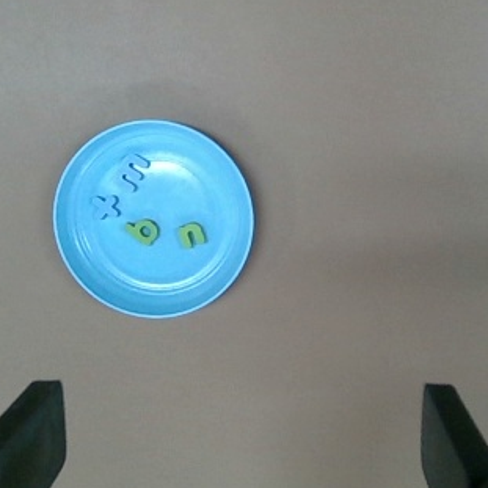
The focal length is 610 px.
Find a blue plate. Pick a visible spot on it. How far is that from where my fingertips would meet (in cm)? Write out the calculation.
Where the fingertips would meet: at (243, 418), depth ≈ 16.4 cm
Blue plate: at (152, 204), depth ≈ 61.9 cm
Forward = object depth − fingertip depth = 61.9 − 16.4 = 45.5 cm
Right of the fingertips ≈ -12.0 cm
Down from the fingertips ≈ -4.6 cm
Total distance = √(forward² + right² + down²) = √(45.5² + (-12.0)² + (-4.6)²) = 47.3 cm
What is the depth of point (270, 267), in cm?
63.1
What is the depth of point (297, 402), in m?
0.650
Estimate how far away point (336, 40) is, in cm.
60.1
